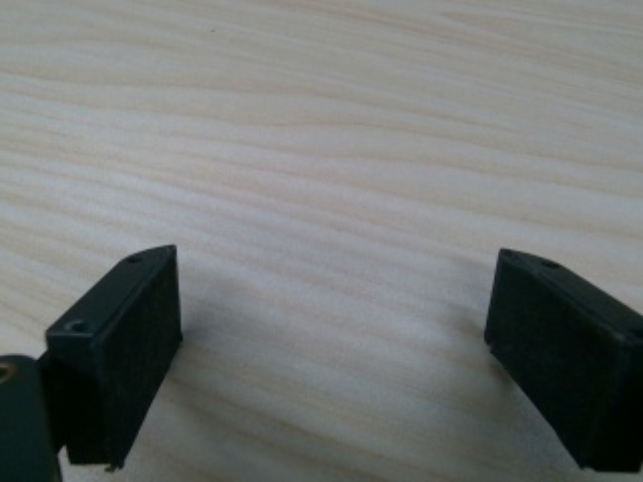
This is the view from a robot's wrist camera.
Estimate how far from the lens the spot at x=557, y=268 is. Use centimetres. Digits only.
8.3
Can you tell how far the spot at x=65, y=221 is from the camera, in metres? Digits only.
0.114
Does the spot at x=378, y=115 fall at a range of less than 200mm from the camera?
yes
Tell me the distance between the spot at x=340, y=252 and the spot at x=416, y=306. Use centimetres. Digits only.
2.3
